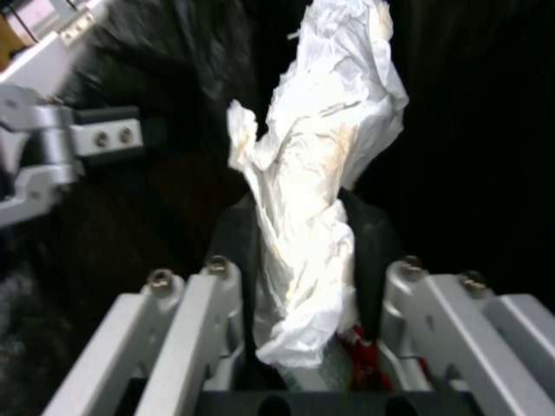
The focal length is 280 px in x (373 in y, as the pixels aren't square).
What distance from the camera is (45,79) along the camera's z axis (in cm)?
36.7

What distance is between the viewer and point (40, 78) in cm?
36.6

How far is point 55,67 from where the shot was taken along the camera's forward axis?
36.5 cm

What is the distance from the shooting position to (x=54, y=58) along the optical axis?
362 millimetres
